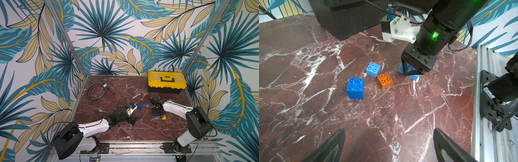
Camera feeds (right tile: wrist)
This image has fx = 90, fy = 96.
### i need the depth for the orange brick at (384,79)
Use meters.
About 0.238 meters.

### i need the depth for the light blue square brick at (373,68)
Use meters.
About 0.251 meters.

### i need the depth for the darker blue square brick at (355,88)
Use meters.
About 0.194 meters.

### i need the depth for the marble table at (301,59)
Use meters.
About 0.257 meters.

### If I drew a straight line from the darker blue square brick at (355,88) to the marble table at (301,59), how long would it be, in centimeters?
I'd say 20.3 centimeters.

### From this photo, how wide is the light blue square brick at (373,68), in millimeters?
36 millimeters wide.

